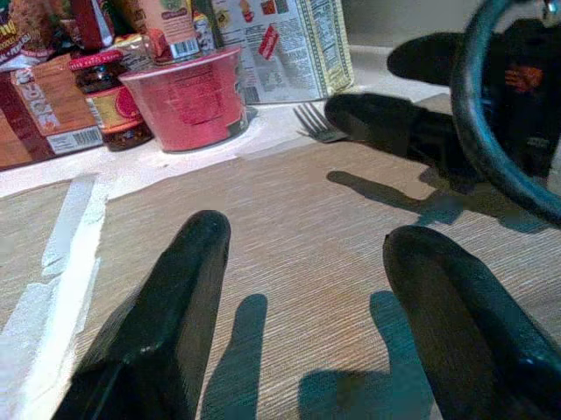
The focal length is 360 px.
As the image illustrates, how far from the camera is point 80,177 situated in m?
0.37

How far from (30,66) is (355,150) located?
402mm

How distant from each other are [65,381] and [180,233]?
0.334 feet

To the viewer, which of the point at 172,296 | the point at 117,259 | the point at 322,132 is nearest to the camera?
the point at 172,296

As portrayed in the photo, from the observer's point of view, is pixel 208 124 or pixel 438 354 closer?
pixel 438 354

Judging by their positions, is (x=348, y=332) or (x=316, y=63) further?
(x=316, y=63)

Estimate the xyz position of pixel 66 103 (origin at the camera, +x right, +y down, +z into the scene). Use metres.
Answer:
(-0.271, -0.131, 0.435)

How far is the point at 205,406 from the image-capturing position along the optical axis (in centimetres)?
12.1

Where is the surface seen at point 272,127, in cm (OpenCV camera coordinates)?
(-1.3, -9.0, 38.9)

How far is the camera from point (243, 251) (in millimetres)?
194

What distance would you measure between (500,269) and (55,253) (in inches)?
10.25

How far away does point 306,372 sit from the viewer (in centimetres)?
12.7

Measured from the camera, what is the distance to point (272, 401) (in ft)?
0.39

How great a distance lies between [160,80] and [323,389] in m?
0.30

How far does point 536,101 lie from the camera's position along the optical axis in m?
0.13

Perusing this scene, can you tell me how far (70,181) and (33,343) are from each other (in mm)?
241

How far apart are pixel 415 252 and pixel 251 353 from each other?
81 millimetres

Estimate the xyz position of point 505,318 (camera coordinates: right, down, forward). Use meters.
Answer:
(0.039, 0.019, 0.061)

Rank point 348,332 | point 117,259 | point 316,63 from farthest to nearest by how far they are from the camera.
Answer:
1. point 316,63
2. point 117,259
3. point 348,332

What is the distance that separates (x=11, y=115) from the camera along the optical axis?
42.7 centimetres

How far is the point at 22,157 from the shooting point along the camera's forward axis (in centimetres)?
45.3

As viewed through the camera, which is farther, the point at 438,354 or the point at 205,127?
the point at 205,127

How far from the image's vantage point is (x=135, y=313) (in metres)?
0.06
